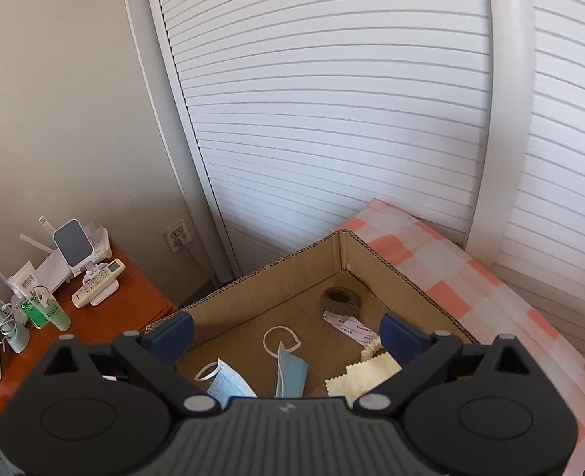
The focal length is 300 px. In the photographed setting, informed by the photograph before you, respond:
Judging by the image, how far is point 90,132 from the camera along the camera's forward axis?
0.589m

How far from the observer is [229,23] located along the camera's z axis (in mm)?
452

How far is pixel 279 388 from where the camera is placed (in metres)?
0.212

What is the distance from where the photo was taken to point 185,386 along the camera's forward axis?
63 mm

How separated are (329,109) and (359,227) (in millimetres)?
197

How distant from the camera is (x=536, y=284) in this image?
1.049ft

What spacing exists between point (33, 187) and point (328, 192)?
0.699 metres

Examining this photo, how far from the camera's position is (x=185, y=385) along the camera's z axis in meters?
0.064

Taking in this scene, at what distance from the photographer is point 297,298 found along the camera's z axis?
13.63 inches

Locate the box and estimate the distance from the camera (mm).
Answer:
(372, 256), 301 mm

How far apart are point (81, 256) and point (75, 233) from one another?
0.046 metres

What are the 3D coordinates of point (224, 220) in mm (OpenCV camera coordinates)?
(-218, -55, 937)

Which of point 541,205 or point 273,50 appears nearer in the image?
point 541,205

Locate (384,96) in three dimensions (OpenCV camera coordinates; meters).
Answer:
(0.130, -0.200, 0.374)

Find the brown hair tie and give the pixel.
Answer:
(340, 299)

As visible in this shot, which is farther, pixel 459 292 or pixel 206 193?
pixel 206 193

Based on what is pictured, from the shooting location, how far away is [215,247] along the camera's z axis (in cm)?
102.3

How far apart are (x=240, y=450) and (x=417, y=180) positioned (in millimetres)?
444

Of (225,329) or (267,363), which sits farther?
(225,329)
